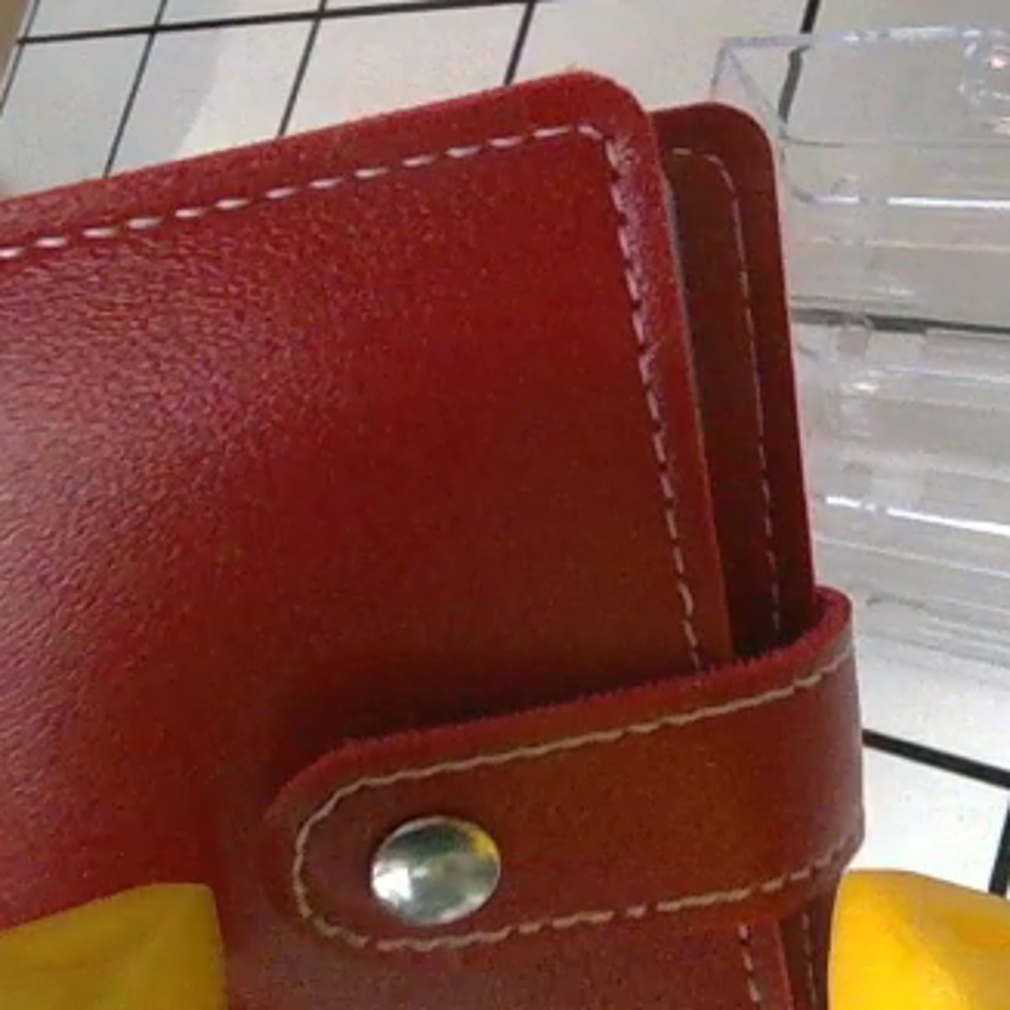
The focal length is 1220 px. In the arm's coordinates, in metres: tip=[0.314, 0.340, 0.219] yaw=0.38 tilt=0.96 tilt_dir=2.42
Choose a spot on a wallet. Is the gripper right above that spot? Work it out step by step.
Wallet: at (304, 526)
Going straight down, the gripper lands at: (520, 945)
Error right in the picture ≈ -0.003 m
Error up in the picture ≈ 0.028 m
Picture right, in the arm's axes = (cos(yaw), sin(yaw)) = (cos(0.38), sin(0.38)) = (0.929, 0.371)
Picture up, in the arm's axes = (-sin(yaw), cos(yaw)) = (-0.371, 0.929)
Move = error right * picture right + error up * picture up = -0.003 * (0.929, 0.371) + 0.028 * (-0.371, 0.929) = (-0.013, 0.025) m
Goal = tip + move = (0.314, 0.340) + (-0.013, 0.025) = (0.301, 0.365) m
Distance to move = sqrt((-0.013)^2 + 0.025^2) = 0.028 m
Lined up (within 0.02 m)? 0.028 >= 0.02, so no
